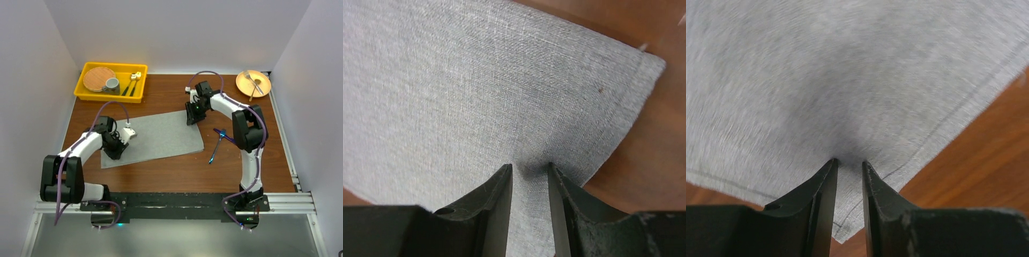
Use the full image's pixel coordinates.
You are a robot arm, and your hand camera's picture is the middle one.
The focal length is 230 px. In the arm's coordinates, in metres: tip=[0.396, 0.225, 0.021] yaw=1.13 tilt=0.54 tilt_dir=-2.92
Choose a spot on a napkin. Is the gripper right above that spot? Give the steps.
Napkin: pixel (475, 86)
Going straight down, the gripper lands at: (533, 162)
Offset right in the picture ≈ -0.040 m
Offset up in the picture ≈ 0.050 m
Picture right, in the arm's axes = (cos(yaw), sin(yaw)) = (cos(1.13), sin(1.13)) = (0.427, 0.904)
Picture up, in the arm's axes = (-sin(yaw), cos(yaw)) = (-0.904, 0.427)
Move = offset right · picture right + offset up · picture up = -0.040 · (0.427, 0.904) + 0.050 · (-0.904, 0.427) = (-0.062, -0.015) m
New position = tip + move = (0.396, 0.225) + (-0.062, -0.015) = (0.334, 0.210) m
Length of the move = √((-0.062)² + (-0.015)²) = 0.064 m
Lined up (within 0.02 m)? 0.064 ≥ 0.02, so no
